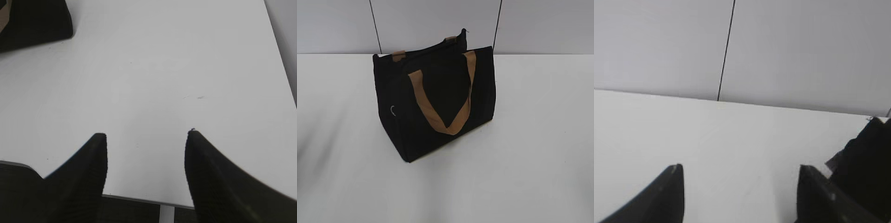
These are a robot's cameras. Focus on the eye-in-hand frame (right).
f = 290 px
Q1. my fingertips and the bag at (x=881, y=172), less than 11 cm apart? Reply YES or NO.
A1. NO.

